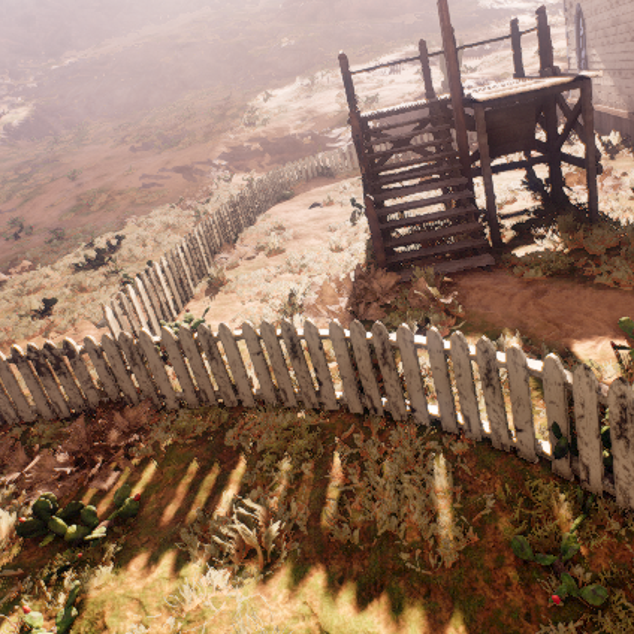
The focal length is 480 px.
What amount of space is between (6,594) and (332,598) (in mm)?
2536

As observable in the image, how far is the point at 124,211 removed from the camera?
22024 mm

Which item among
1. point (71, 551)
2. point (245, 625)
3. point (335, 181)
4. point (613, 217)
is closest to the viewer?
point (245, 625)

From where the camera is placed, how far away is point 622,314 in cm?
503

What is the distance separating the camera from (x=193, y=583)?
359 cm

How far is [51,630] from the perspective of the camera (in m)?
3.58

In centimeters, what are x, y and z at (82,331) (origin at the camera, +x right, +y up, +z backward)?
(-407, -17, -904)

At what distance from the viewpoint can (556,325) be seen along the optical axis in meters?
5.20

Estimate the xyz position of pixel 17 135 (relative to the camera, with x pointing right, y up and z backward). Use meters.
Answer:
(-23.56, 14.67, -38.95)

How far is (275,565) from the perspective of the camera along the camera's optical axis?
11.7ft

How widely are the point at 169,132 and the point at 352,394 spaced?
103 ft

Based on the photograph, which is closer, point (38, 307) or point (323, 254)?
point (323, 254)

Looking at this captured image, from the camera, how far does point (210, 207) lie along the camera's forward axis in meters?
16.2

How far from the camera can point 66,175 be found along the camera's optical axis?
89.7 feet

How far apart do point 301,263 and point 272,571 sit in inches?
242

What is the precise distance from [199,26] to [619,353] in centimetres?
5400

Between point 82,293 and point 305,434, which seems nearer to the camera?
point 305,434

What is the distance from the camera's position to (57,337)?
906 cm

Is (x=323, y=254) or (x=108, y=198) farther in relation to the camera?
(x=108, y=198)

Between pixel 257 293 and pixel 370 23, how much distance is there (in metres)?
38.7

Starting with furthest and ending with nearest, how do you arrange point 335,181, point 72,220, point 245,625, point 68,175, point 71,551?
1. point 68,175
2. point 72,220
3. point 335,181
4. point 71,551
5. point 245,625

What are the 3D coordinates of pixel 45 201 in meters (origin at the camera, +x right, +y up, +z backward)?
(-14.09, 6.28, -26.10)

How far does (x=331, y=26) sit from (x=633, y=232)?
3940cm
